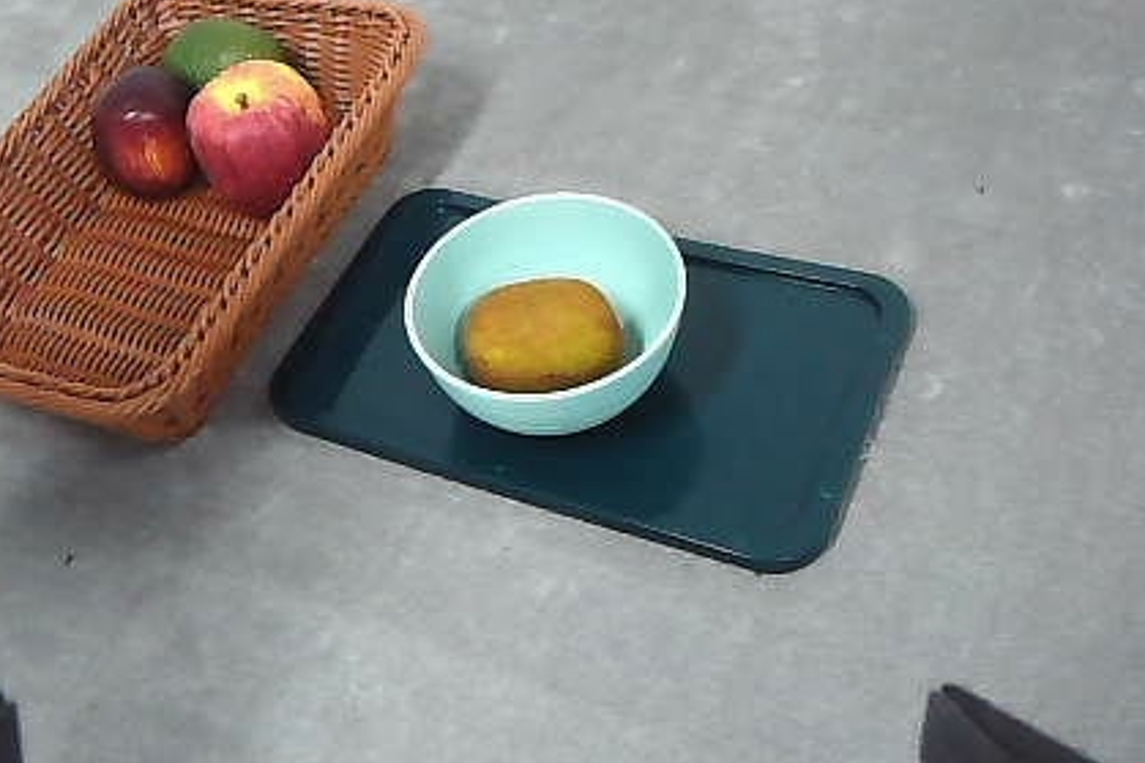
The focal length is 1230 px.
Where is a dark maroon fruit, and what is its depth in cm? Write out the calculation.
Pixel: (146, 132)
Edge pixels: (134, 72), (149, 194)
Size in the image = √((149 - 134)² + (194 - 72)²) = 123 px
Real size ≈ 6.3 cm
Distance = focal length · real size / size in the image = 1230 · 6.3 / 123 = 63.0 cm
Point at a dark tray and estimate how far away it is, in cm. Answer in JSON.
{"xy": [780, 422], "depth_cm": 52.8}
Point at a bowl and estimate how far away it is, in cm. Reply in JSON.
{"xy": [547, 400], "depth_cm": 49.4}
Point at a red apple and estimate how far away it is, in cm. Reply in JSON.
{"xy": [255, 132], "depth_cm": 60.6}
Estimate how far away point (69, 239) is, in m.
0.670
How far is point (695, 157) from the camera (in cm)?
64.3
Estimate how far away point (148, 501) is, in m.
0.564
